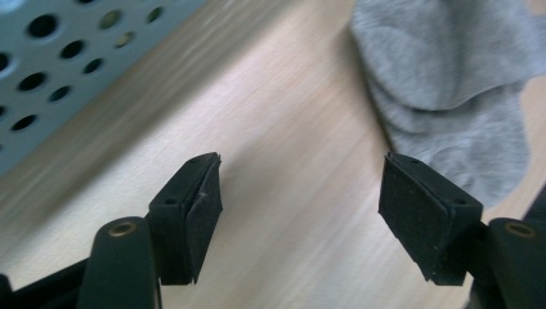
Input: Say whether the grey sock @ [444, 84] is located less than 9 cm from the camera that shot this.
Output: No.
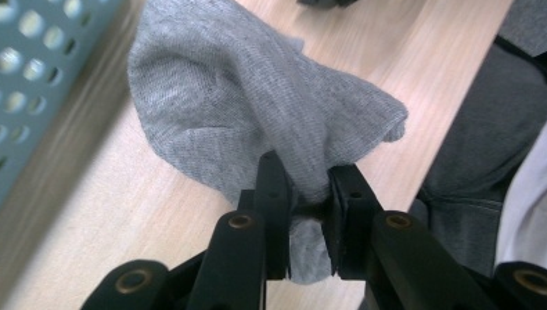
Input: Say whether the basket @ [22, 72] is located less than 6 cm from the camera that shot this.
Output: No.
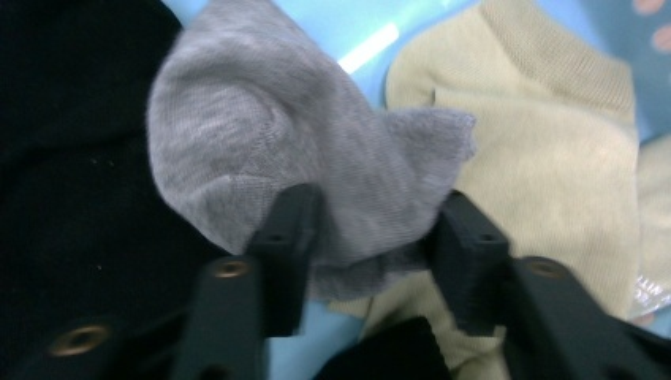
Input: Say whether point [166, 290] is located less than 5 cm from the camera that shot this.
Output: No.
